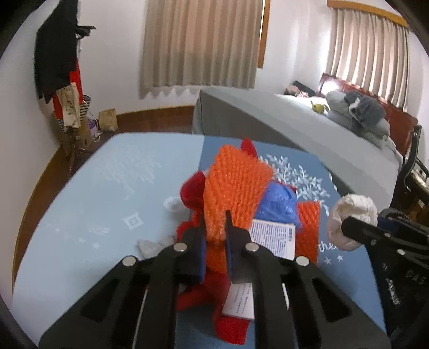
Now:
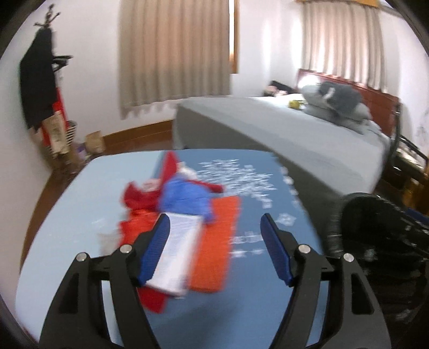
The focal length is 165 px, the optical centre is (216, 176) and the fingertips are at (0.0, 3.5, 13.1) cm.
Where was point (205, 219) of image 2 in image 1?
[295, 227]
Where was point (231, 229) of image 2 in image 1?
[315, 237]
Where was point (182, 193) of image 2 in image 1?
[271, 195]
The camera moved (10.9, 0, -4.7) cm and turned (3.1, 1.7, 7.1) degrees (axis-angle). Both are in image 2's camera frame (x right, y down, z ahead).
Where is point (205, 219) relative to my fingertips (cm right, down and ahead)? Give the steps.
Same point in image 1: (295, 227)
Lens distortion: too large to triangulate
Estimated depth ≈ 21.9 cm
Right of the camera = (x - centre x) · depth / focal length = (205 - 216) · 21.9 / 165 = -1.5 cm
Down from the camera = (y - centre y) · depth / focal length = (219 - 176) · 21.9 / 165 = 5.7 cm
Offset = (right, down, depth) - fingertips = (-1.5, 5.7, 21.9) - (0.0, 3.5, 13.1) = (-1.5, 2.2, 8.8) cm
Is that point where the fingertips would close? no
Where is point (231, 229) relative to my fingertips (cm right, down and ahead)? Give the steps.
Same point in image 1: (315, 237)
Lens distortion: too large to triangulate
Estimated depth ≈ 21.7 cm
Right of the camera ≈ 2.0 cm
Down from the camera ≈ 7.2 cm
Offset = (right, down, depth) - fingertips = (2.0, 7.2, 21.7) - (0.0, 3.5, 13.1) = (2.0, 3.7, 8.6) cm
Is that point where the fingertips would close? no
